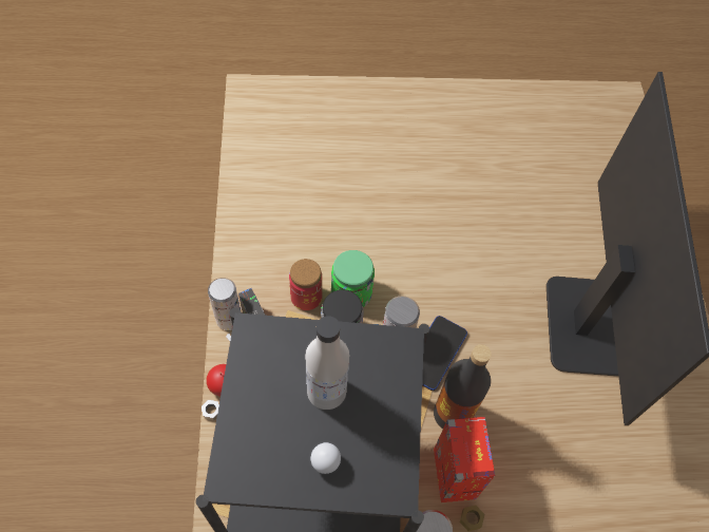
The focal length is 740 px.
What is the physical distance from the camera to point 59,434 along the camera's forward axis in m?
2.107

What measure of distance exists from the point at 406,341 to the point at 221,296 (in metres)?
0.403

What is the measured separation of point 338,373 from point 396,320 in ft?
1.351

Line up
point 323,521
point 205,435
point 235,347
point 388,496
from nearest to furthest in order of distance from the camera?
point 388,496, point 235,347, point 323,521, point 205,435

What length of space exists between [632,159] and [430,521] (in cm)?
74.3

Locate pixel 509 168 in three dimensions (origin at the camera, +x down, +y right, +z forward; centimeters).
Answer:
(-23.1, 36.6, 174.7)

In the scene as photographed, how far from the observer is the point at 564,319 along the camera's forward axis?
5.065 ft

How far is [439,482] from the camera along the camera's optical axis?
53.69 inches

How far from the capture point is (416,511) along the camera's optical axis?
1054mm

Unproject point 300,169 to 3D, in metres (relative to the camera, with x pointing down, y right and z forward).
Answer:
(-0.222, -0.125, 1.719)

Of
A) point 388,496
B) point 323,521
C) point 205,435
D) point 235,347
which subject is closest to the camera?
point 388,496

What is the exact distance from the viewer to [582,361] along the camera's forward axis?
1.498 metres

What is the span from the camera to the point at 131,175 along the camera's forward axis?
8.364 ft

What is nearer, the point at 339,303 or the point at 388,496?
the point at 388,496

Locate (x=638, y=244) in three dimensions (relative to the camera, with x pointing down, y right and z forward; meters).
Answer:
(-0.038, 0.501, 1.290)

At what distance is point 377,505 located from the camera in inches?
41.58

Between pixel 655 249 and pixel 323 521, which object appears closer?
pixel 655 249

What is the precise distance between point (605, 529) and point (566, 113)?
0.999m

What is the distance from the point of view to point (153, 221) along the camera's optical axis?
2464mm

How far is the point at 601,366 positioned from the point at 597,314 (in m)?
0.126

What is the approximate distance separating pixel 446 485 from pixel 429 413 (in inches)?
7.07

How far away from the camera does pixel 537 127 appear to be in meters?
1.814

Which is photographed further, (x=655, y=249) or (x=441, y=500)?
(x=441, y=500)
